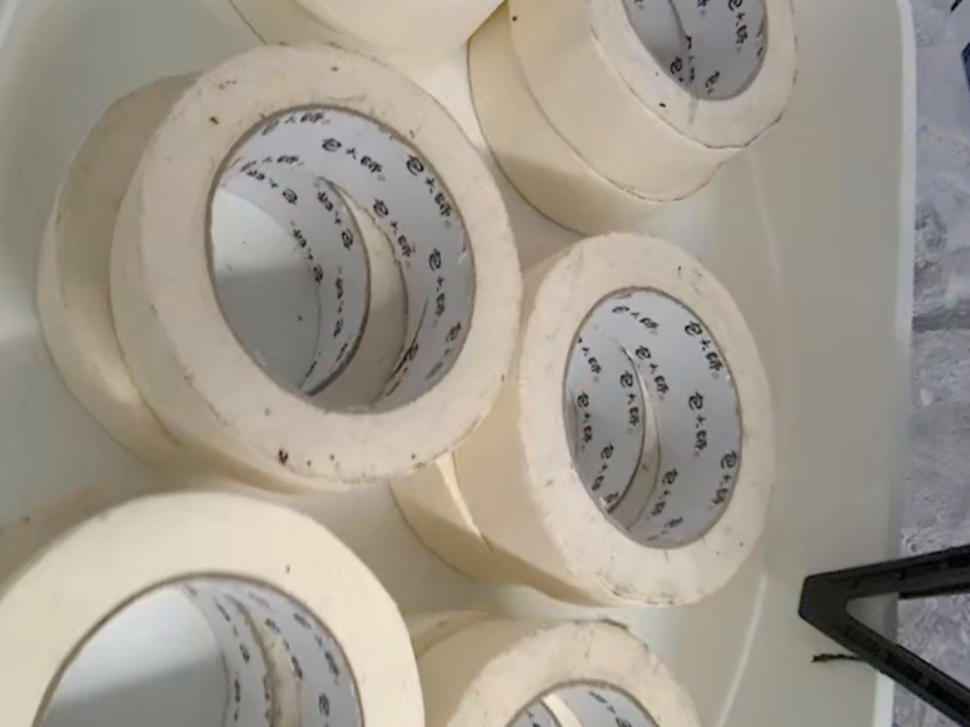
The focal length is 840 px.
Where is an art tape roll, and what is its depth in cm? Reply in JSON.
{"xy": [302, 137], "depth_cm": 21.0}
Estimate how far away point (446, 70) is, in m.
0.276
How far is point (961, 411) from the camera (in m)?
0.492
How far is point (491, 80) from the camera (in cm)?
27.6
